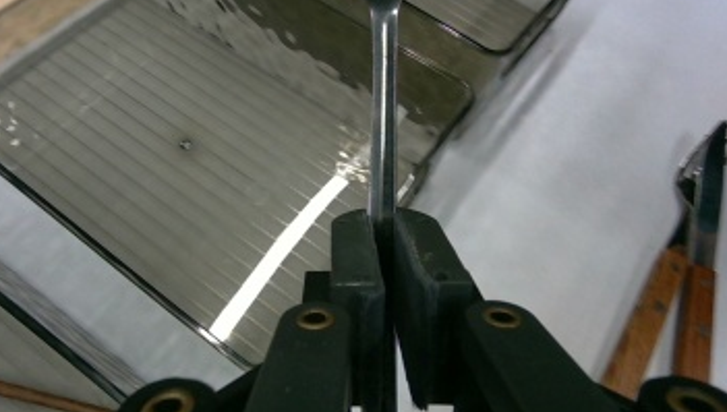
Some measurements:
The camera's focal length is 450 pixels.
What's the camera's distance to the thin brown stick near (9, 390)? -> About 19.1 centimetres.
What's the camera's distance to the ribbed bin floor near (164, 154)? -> About 25.9 centimetres.
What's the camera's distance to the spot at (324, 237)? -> About 24.7 centimetres.
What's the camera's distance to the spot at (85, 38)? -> About 29.2 centimetres.
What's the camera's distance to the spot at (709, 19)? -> About 36.4 centimetres.
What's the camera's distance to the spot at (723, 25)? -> About 36.2 centimetres.
